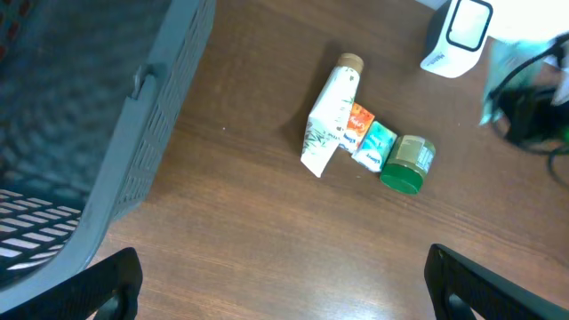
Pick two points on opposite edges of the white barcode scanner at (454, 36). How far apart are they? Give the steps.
True size ≈ 10.3 cm
Opposite edges: (427, 30), (483, 43)
Apparent size = √((483 - 427)² + (43 - 30)²) = 57 px
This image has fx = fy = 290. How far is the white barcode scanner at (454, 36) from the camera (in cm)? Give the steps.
Depth = focal length × true size / apparent size = 290 × 10.3 / 57 = 52.4 cm
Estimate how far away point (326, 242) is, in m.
0.48
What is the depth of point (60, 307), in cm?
6.3
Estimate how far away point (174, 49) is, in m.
0.23
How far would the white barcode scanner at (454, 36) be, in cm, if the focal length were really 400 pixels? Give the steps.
Depth = focal length × true size / apparent size = 400 × 10.3 / 57 = 72.3 cm
